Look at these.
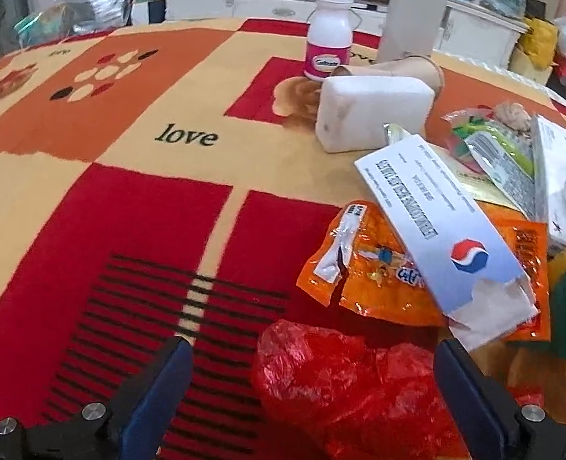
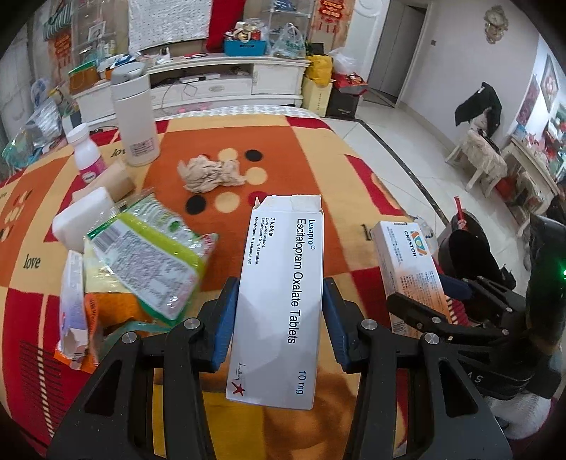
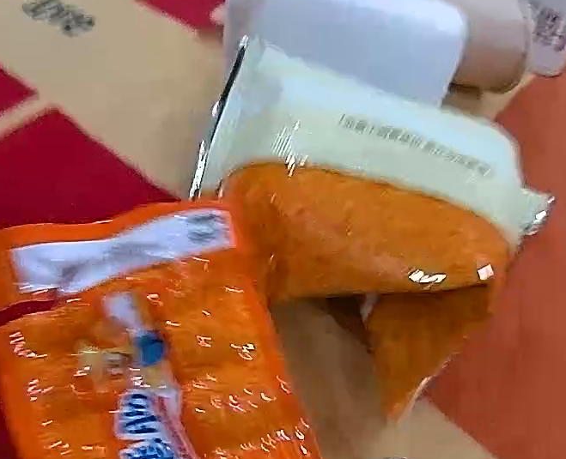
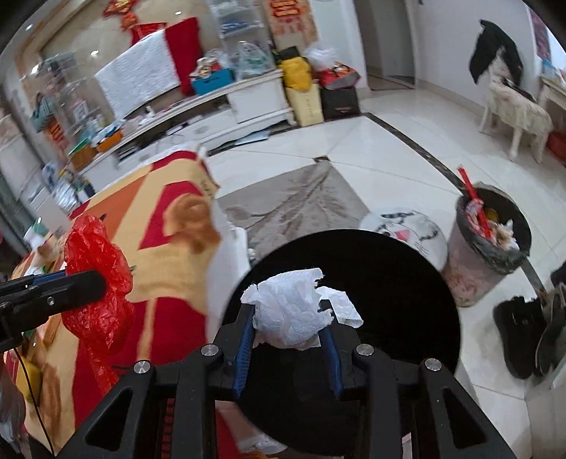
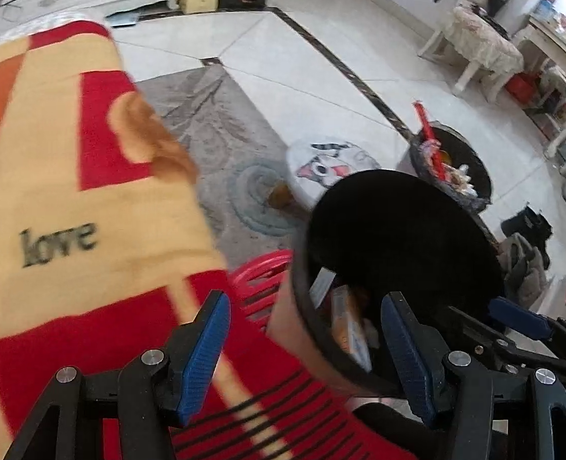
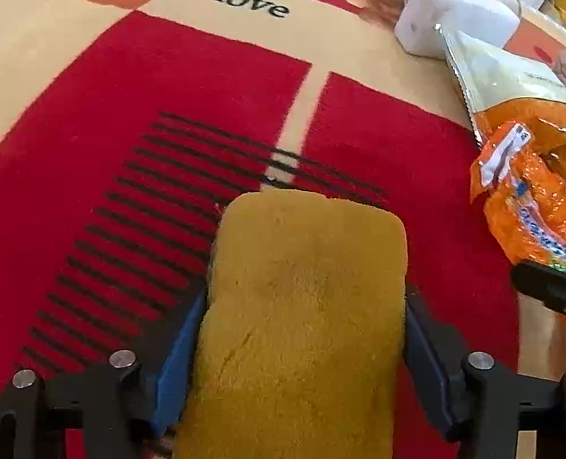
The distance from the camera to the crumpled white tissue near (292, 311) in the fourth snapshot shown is 98 millimetres.
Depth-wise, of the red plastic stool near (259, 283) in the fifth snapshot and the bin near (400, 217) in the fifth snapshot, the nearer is the bin.
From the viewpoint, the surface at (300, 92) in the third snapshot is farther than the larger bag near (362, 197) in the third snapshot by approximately 25 millimetres.
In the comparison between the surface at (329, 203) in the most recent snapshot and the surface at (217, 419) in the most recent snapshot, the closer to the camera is the surface at (217, 419) in the most recent snapshot.
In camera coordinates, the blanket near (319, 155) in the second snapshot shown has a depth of 365 millimetres.
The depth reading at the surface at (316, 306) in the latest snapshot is 102 millimetres.
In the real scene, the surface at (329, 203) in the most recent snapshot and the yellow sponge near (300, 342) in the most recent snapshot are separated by 46 millimetres, point to point.
